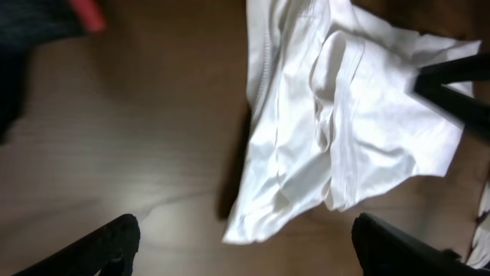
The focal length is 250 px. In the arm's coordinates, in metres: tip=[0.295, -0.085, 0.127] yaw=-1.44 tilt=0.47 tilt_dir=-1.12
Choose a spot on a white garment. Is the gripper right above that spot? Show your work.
White garment: at (346, 137)
Spot straight below the gripper: (176, 132)
Error right in the picture ≈ 0.175 m
Error up in the picture ≈ -0.020 m
Picture right, in the arm's axes = (cos(yaw), sin(yaw)) = (cos(-1.44), sin(-1.44)) = (0.130, -0.991)
Picture up, in the arm's axes = (-sin(yaw), cos(yaw)) = (0.991, 0.130)
Move = error right × picture right + error up × picture up = 0.175 × (0.130, -0.991) + (-0.020) × (0.991, 0.130) = (0.003, -0.176) m
Goal = tip + move = (0.295, -0.085) + (0.003, -0.176) = (0.298, -0.261) m
Distance to move = √(0.003² + (-0.176)²) = 0.176 m
Lined up (within 0.02 m)? 0.176 ≥ 0.02, so no
